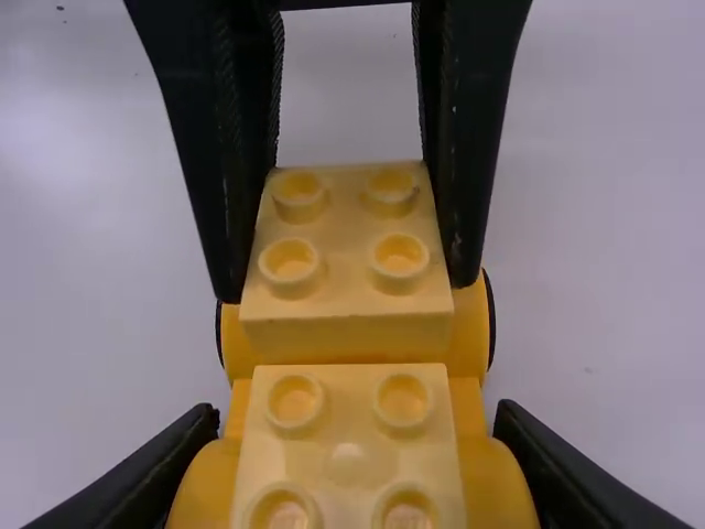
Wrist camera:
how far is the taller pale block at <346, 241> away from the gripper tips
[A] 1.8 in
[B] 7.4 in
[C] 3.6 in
[A]
